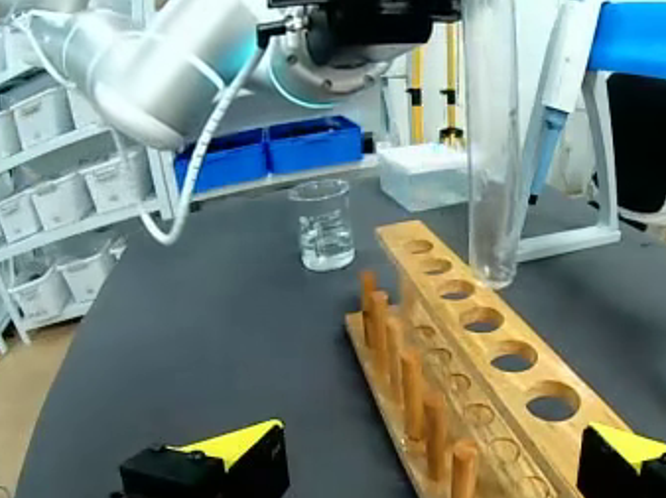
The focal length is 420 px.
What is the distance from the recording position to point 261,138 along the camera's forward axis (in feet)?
7.006

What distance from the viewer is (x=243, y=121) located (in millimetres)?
2233

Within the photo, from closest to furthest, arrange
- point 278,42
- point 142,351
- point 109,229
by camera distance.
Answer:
1. point 278,42
2. point 142,351
3. point 109,229

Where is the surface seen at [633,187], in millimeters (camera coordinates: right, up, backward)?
(1167, 273, -1323)

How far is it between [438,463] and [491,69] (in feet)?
0.572

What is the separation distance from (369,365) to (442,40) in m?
2.360

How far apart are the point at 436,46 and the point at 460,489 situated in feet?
8.051

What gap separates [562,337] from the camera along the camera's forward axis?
0.281 m

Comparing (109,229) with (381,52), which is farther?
(109,229)

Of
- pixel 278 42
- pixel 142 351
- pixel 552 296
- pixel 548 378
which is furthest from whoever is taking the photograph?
pixel 142 351

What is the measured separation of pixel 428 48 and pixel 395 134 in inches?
21.93

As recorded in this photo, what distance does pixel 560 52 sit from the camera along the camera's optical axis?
278 millimetres

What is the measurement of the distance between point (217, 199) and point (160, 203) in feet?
1.186

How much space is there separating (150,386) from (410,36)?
31.9cm

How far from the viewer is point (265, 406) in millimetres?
275

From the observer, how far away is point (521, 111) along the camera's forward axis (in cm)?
244.5

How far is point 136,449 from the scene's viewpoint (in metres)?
0.249

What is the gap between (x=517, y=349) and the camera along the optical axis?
16.8 cm

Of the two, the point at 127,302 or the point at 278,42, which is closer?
the point at 278,42

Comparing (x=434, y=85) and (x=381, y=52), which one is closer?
(x=381, y=52)

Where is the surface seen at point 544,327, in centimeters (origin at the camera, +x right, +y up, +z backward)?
(16.7, -6.2, -29.6)

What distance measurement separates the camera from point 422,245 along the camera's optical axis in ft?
0.901

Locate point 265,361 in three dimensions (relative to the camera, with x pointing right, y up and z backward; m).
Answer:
(-0.057, -0.087, -0.321)
